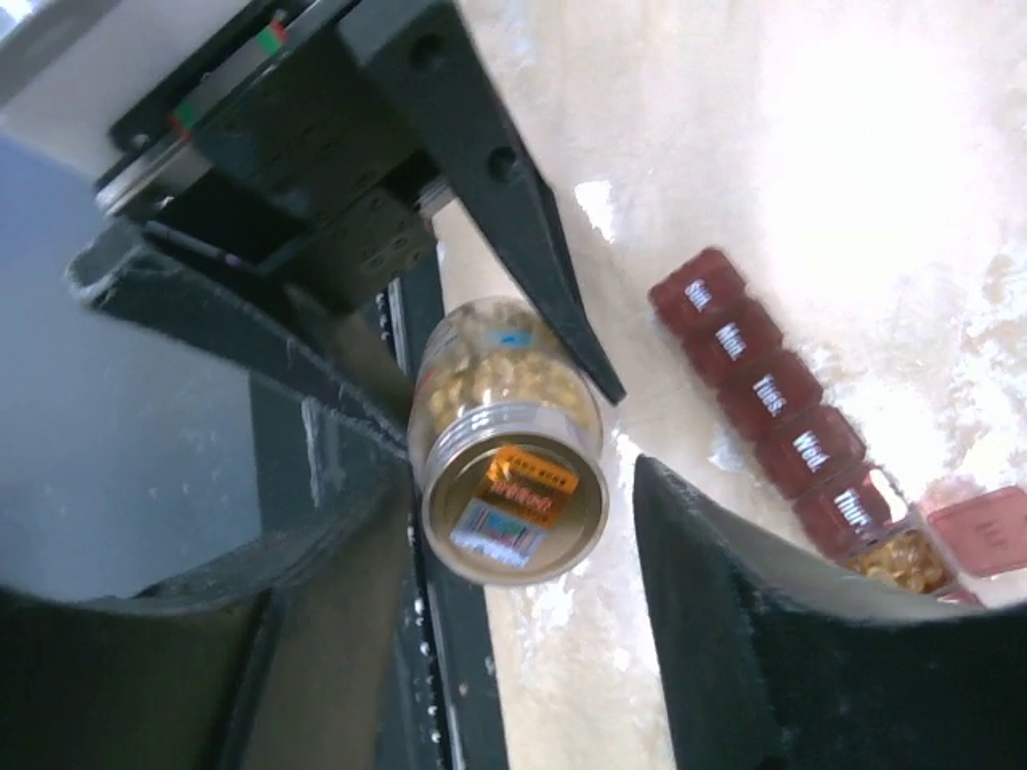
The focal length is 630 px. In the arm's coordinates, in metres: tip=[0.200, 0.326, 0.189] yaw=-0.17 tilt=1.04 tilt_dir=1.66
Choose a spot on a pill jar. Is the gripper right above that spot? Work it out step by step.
Pill jar: pixel (504, 437)
Spot straight below the gripper: (520, 470)
Gap right in the picture ≈ 0.007 m, after correcting for the viewing angle (in raw pixels, the point is left of the landing spot)
Gap up in the picture ≈ 0.006 m
Picture right, in the arm's axes = (cos(yaw), sin(yaw)) = (cos(-0.17), sin(-0.17)) = (0.986, -0.169)
Picture up, in the arm's axes = (-sin(yaw), cos(yaw)) = (0.169, 0.986)
Move = gap right × picture right + gap up × picture up = 0.007 × (0.986, -0.169) + 0.006 × (0.169, 0.986) = (0.008, 0.005) m
New position = tip + move = (0.200, 0.326) + (0.008, 0.005) = (0.208, 0.331) m
Length of the move = √(0.008² + 0.005²) = 0.009 m
Lined up (within 0.02 m)? 0.009 < 0.02, so yes
